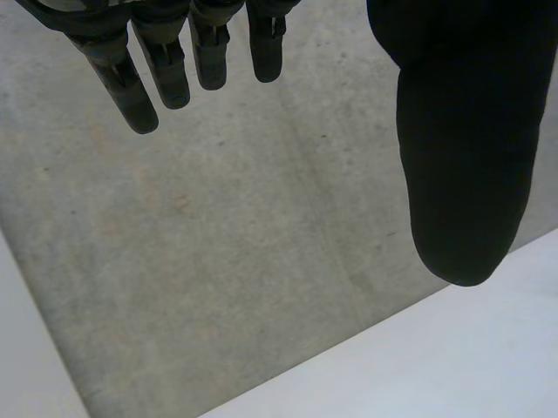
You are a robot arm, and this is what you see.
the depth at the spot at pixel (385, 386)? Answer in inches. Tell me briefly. Approximately 21.6 inches.
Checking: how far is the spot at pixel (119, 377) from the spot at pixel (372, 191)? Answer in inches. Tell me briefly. It comes to 25.3 inches.
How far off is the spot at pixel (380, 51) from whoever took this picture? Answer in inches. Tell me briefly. The camera is 30.0 inches from the spot at pixel (380, 51).
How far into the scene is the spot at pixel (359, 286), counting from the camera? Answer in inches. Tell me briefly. The spot at pixel (359, 286) sits about 29.6 inches away.
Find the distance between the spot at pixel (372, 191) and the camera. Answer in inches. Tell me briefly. It's roughly 29.9 inches from the lens.
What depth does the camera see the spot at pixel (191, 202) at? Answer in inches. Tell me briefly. 27.0 inches or so.
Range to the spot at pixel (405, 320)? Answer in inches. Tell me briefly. I'd say 28.3 inches.
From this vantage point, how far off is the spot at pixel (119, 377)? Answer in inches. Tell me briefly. Close to 25.9 inches.
